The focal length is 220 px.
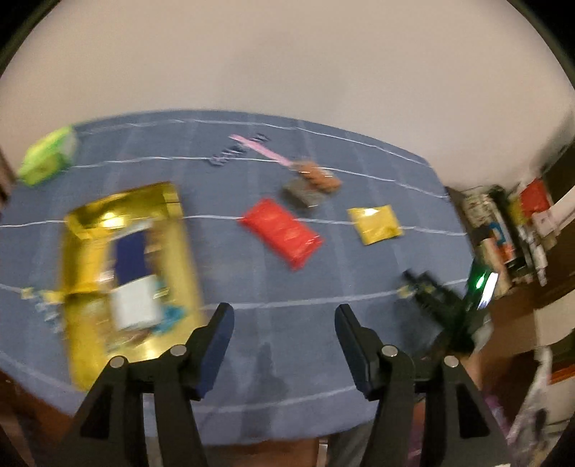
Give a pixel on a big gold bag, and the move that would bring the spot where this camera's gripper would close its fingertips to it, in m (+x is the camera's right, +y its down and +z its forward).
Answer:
(129, 266), offset (-0.167, -0.015, 0.067)

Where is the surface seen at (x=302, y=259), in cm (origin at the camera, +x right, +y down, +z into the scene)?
(2.6, 1.4, 29.5)

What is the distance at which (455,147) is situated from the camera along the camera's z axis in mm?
529

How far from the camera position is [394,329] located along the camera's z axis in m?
0.29

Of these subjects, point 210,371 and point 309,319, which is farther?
point 309,319

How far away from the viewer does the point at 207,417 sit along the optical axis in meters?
0.18

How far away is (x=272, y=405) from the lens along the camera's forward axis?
0.689 ft

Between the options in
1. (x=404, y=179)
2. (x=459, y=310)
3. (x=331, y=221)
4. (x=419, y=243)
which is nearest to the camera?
(x=459, y=310)

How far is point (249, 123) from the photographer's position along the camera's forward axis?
0.41m

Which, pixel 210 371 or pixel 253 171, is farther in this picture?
pixel 253 171

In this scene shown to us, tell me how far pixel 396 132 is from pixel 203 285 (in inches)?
24.35

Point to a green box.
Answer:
[49, 156]

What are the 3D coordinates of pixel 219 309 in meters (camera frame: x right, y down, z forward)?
(-0.032, 0.031, 0.106)

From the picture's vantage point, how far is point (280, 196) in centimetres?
34.3

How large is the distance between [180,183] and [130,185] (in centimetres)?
8.7

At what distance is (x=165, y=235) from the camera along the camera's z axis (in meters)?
0.27

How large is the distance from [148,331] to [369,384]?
0.750 feet

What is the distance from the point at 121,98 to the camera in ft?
1.02

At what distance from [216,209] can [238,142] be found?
0.524ft
